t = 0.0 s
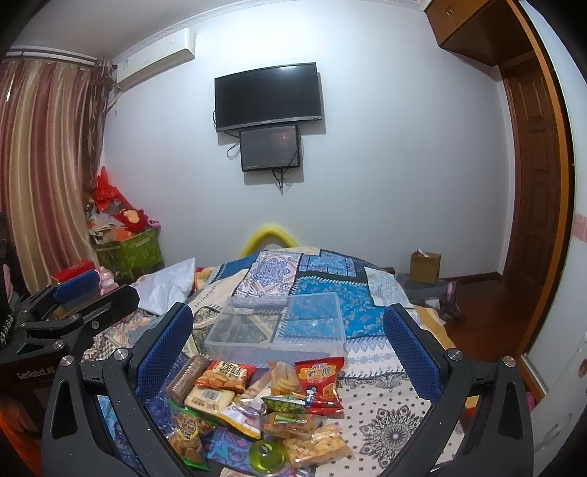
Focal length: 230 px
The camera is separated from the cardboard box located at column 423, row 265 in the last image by one hundred twenty-six centimetres.
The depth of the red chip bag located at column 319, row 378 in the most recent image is thirty-two centimetres.
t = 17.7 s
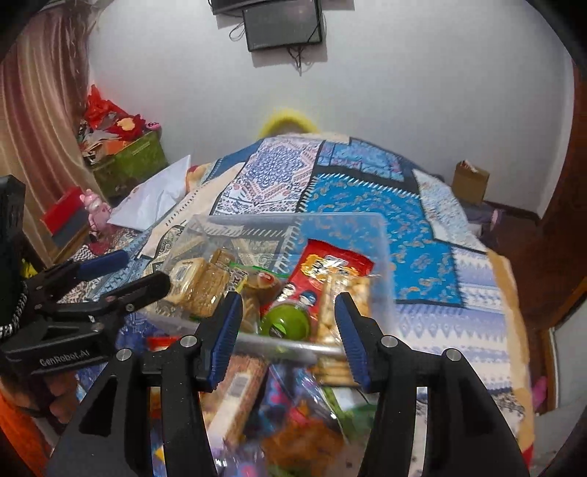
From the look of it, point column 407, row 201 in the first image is one hundred forty-four centimetres from the camera.
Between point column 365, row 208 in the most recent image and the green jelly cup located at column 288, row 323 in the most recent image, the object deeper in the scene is point column 365, row 208 in the most recent image.
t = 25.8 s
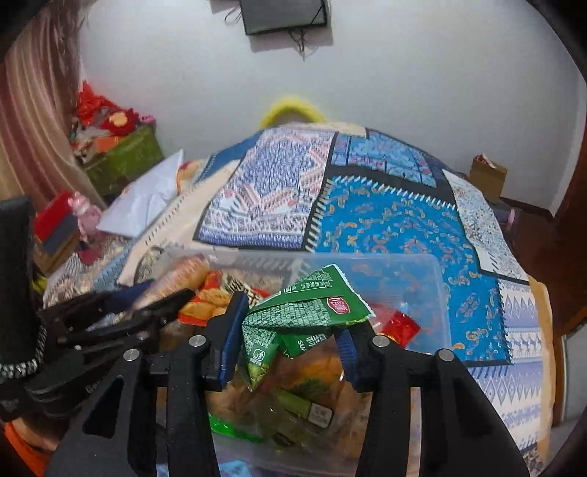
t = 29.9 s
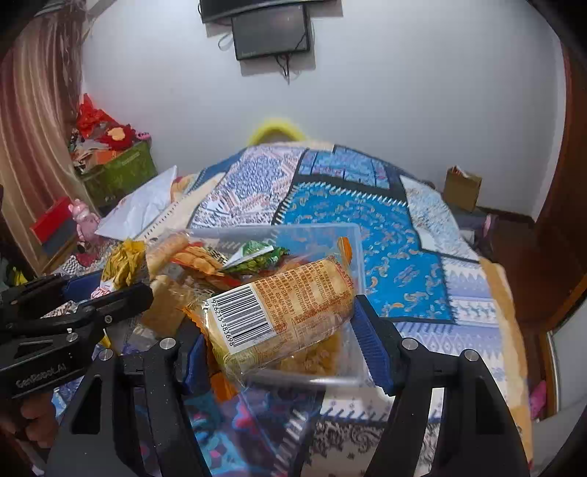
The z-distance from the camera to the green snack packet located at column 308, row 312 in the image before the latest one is nine centimetres.
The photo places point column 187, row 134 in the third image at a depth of one hundred thirty-one centimetres.
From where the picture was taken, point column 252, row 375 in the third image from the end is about eighteen centimetres away.
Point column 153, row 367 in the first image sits seven centimetres from the camera.
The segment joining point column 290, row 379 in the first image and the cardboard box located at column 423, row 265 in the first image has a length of one hundred thirty centimetres.
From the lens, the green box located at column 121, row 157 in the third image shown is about one hundred six centimetres away.
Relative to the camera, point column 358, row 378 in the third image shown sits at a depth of six centimetres.
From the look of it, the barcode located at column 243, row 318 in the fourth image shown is nine centimetres from the camera.
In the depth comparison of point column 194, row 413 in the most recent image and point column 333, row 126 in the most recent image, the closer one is point column 194, row 413 in the most recent image.
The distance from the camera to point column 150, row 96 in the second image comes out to one hundred eighteen centimetres.
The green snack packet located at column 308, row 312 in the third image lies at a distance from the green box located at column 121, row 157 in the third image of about one hundred fifty-three centimetres.
